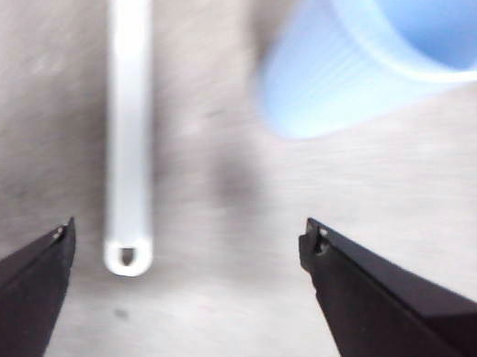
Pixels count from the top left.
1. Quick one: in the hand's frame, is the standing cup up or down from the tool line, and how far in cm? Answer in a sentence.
In the wrist view, the vertical jog that puts the tool tip in line with the standing cup is 5.5 cm up.
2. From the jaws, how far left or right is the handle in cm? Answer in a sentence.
Centering the tool tip on the handle calls for a sideways translation of 3.5 cm left.
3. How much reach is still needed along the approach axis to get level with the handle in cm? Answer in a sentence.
Looking down the gripper's axis, the fingertips are behind the handle by 11.7 cm.
